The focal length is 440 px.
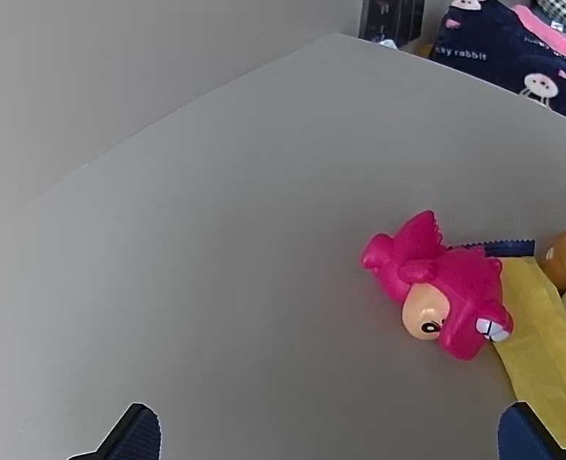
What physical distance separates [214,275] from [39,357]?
8.7 cm

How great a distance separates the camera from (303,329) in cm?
17.7

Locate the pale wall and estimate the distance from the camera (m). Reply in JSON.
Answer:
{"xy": [42, 21], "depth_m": 0.191}

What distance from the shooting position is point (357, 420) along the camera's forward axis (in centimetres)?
14.7

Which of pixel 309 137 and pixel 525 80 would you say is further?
pixel 525 80

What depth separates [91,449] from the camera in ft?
0.449

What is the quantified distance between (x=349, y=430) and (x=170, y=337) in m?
0.080

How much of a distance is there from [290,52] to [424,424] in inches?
13.56

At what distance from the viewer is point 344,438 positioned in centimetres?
14.3

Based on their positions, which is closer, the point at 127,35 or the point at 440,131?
the point at 127,35

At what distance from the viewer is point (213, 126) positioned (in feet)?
0.958

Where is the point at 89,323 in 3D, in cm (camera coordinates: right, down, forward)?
(-8.5, 3.7, 17.7)

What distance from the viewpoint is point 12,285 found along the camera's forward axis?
0.632 ft

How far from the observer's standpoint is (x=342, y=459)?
0.137 m

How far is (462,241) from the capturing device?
0.216m

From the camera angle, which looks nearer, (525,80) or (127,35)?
(127,35)

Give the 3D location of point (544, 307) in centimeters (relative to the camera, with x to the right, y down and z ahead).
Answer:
(10.8, 2.9, 16.0)

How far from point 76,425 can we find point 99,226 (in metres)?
0.108
